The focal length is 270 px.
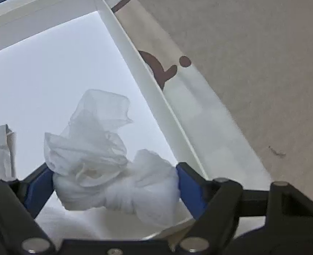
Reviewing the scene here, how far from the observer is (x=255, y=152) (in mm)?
245

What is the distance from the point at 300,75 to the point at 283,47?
0.047m

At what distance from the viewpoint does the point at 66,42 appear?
0.322 metres

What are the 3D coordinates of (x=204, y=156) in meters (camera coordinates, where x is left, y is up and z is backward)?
(-0.041, -0.025, -0.227)

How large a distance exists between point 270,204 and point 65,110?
234 mm

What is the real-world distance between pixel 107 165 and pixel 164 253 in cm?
6.8

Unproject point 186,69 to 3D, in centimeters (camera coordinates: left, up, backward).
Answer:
(-3.0, 5.7, -26.6)

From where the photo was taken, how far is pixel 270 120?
0.261 metres

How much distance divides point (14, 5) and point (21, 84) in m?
0.184

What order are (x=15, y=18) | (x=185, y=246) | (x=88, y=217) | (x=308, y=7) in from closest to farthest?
(x=185, y=246), (x=88, y=217), (x=15, y=18), (x=308, y=7)

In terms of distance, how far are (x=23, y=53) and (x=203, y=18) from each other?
0.249m

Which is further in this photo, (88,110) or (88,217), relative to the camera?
(88,217)

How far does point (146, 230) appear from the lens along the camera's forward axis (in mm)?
200

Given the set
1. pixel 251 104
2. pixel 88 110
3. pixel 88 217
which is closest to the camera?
pixel 88 110

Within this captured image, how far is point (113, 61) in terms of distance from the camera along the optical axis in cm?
29.9

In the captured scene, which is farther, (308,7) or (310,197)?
(308,7)

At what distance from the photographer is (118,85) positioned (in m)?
0.280

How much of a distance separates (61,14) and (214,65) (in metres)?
0.215

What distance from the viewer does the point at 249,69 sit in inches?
11.65

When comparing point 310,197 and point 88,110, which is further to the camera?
point 310,197

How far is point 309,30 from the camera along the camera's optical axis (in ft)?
1.057

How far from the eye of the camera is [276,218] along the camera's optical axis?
0.069 metres

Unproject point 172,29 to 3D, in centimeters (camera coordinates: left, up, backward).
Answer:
(-2.3, 12.6, -33.7)
